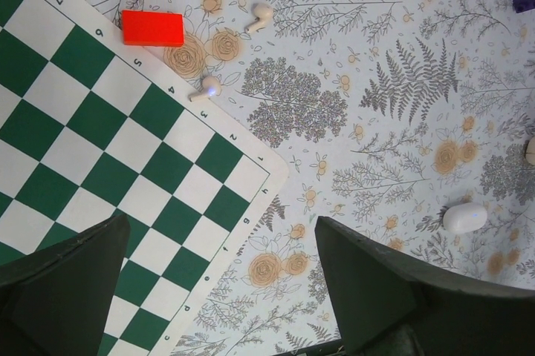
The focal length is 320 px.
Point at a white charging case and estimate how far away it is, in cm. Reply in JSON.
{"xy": [465, 216], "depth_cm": 42.4}
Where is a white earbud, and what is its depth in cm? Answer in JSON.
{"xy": [211, 85], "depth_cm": 29.2}
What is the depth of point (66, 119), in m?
0.266
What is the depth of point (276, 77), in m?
0.323
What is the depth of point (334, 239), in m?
0.122
